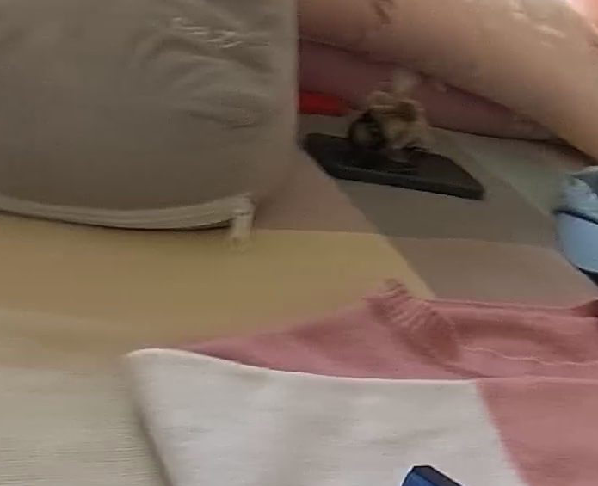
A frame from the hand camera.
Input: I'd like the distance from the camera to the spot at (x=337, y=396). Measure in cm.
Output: approximately 27.0 cm
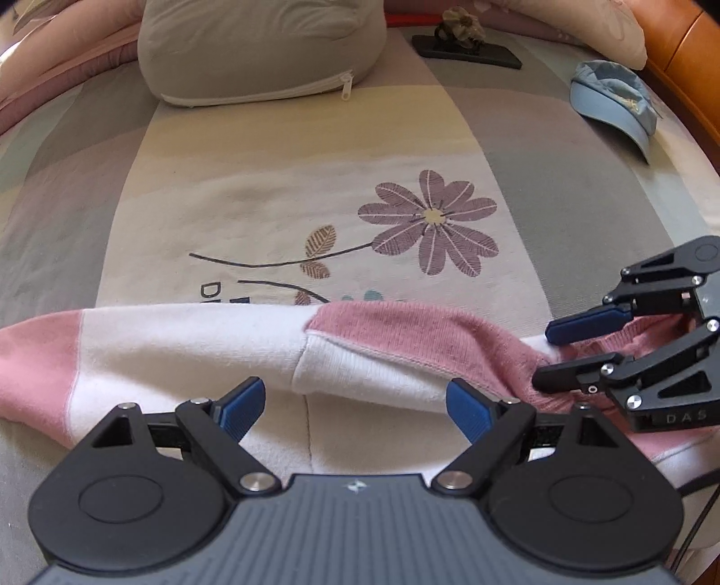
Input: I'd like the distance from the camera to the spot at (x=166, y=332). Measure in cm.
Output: approximately 19.5 cm
